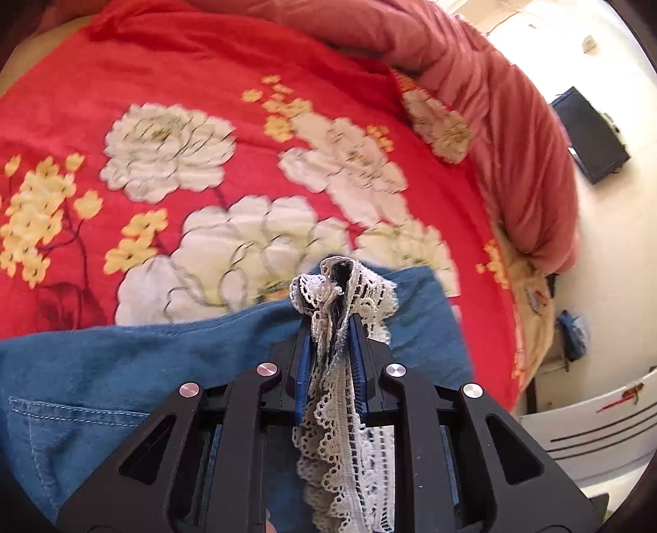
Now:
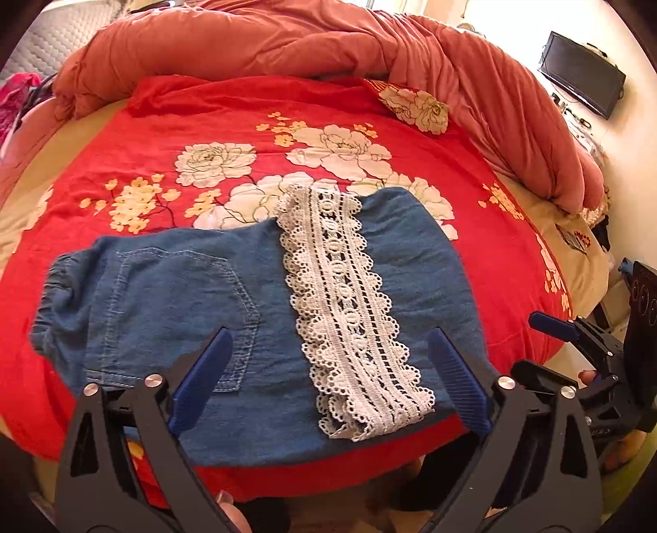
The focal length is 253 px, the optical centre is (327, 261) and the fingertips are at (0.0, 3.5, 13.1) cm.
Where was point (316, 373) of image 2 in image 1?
out of view
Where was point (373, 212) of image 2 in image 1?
[403, 311]
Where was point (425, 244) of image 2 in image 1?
[454, 360]
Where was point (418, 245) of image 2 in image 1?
[446, 363]
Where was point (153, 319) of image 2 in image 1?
out of view
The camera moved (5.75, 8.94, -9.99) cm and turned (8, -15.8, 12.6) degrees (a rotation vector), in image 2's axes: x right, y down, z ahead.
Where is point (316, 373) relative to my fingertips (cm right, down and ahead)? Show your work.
Match in image 1: out of view, so can't triangulate
Depth ~ 14.5 cm
Right of the camera ~ -0.7 cm
Down from the camera ~ 6.9 cm
From the fingertips = (right, down, depth) - fingertips = (-0.7, 6.9, 14.5) - (0.0, 3.5, 13.1) = (-0.7, 3.4, 1.4) cm
Is that point where the fingertips would close? no
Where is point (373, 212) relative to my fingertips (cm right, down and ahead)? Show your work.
Match in image 1: (403, 311)
Lens distortion: small
Without the rotation = (403, 311) rotated by (-8, 15.8, -12.6) degrees = (508, 329)
Disparity in x = 508 - 373 = 135 px
Pixels from centre = 508 - 327 = 181 px
Depth = (focal length * move right - pixels from centre * move ahead) / disparity = (253 * 5.75 - 181 * (-9.99)) / 135 = (1454.75 - (-1808.19)) / 135 = 3262.94 / 135 = 24.2 cm
Right of the camera ~ 4.5 cm
Down from the camera ~ -4.8 cm
From the fingertips = (right, down, depth) - fingertips = (4.5, -4.8, 24.2) - (0.0, 3.5, 13.1) = (4.5, -8.3, 11.1) cm
Is that point where the fingertips would close? no
